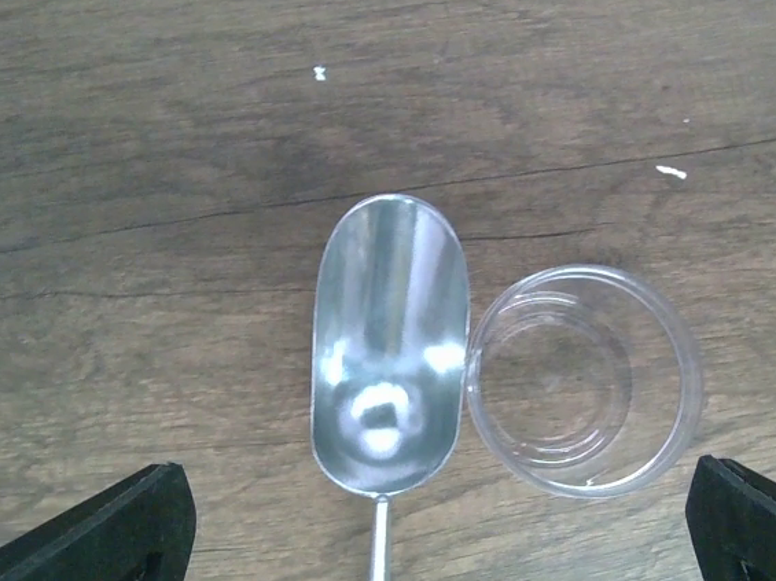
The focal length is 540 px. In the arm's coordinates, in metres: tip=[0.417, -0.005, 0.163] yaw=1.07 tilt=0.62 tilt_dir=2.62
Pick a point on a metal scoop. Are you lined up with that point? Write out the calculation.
Metal scoop: at (392, 312)
Where the gripper would land if it went straight down: (436, 443)
Gap right in the picture ≈ -0.016 m
Gap up in the picture ≈ 0.048 m
Picture right, in the arm's axes = (cos(yaw), sin(yaw)) = (cos(1.07), sin(1.07)) = (0.480, 0.877)
Picture up, in the arm's axes = (-sin(yaw), cos(yaw)) = (-0.877, 0.480)
Move = gap right × picture right + gap up × picture up = -0.016 × (0.480, 0.877) + 0.048 × (-0.877, 0.480) = (-0.050, 0.009) m
Goal = tip + move = (0.417, -0.005) + (-0.050, 0.009) = (0.367, 0.004) m
Length of the move = √((-0.050)² + 0.009²) = 0.051 m
Lined up (within 0.02 m)? 0.051 ≥ 0.02, so no
